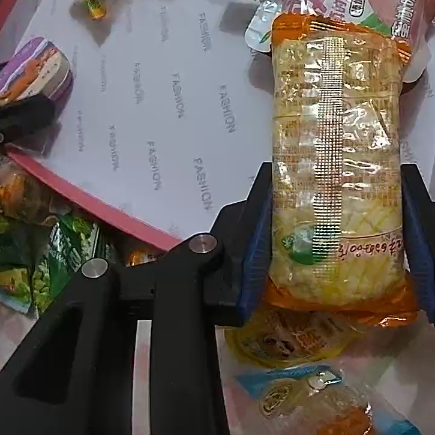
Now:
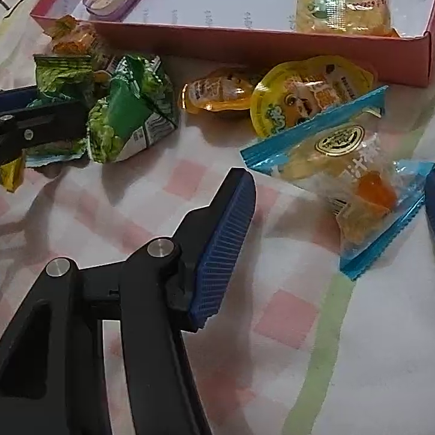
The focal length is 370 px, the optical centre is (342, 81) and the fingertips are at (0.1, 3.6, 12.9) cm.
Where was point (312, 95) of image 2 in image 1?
[294, 338]
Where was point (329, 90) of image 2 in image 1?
[314, 332]
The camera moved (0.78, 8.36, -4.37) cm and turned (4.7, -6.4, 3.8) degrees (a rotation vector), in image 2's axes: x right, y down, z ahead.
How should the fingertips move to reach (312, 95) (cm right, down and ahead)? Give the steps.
Same point in image 1: (294, 338)
Lens distortion: too large to triangulate
Depth ≈ 13.9 cm
Right of the camera = (x − centre x) × depth / focal length = (312 − 342) × 13.9 / 370 = -1.1 cm
Down from the camera = (y − centre y) × depth / focal length = (95 − 81) × 13.9 / 370 = 0.5 cm
Offset = (right, down, depth) − fingertips = (-1.1, 0.5, 13.9) − (0.1, 3.6, 12.9) = (-1.2, -3.1, 1.0) cm
Between the fingers? no
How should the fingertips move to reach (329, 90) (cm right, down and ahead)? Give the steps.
Same point in image 1: (314, 332)
Lens distortion: too large to triangulate
Depth ≈ 13.9 cm
Right of the camera = (x − centre x) × depth / focal length = (329 − 342) × 13.9 / 370 = -0.5 cm
Down from the camera = (y − centre y) × depth / focal length = (90 − 81) × 13.9 / 370 = 0.3 cm
Offset = (right, down, depth) − fingertips = (-0.5, 0.3, 13.9) − (0.1, 3.6, 12.9) = (-0.6, -3.3, 1.0) cm
Between the fingers? no
